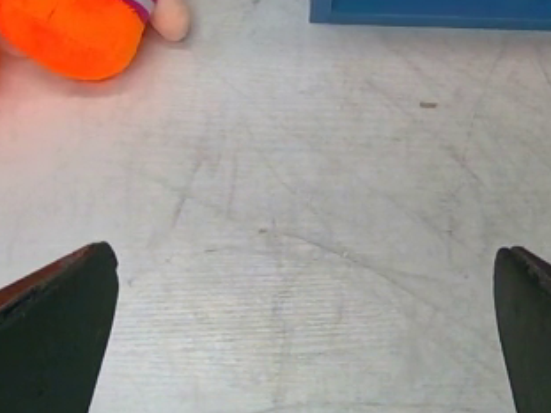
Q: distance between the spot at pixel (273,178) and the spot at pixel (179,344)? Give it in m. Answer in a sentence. The 3D distance between the spot at pixel (273,178) and the spot at pixel (179,344) comes to 0.103 m.
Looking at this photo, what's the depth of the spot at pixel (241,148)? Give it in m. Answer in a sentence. The camera's distance to the spot at pixel (241,148) comes out to 0.398 m.
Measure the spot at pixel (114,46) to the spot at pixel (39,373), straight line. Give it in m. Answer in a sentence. The estimated distance from the spot at pixel (39,373) to the spot at pixel (114,46) is 0.286 m.
